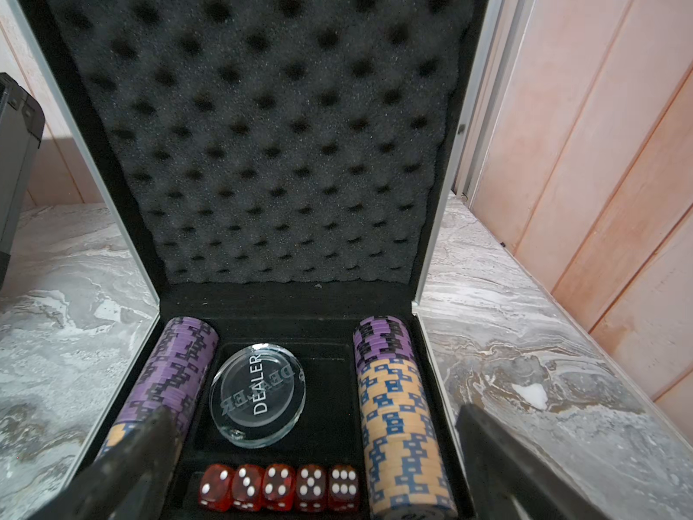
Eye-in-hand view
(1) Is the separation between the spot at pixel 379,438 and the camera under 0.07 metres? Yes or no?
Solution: No
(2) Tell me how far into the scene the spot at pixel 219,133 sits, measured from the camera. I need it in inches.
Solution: About 6.4 inches from the camera.
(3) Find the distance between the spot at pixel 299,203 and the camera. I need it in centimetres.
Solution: About 19.0 centimetres.
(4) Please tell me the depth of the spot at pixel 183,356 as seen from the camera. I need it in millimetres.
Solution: Roughly 175 millimetres from the viewpoint.
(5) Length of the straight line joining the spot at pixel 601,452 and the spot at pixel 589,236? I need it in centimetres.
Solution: Approximately 21.0 centimetres.
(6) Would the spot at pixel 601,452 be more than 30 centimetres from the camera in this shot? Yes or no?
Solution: No
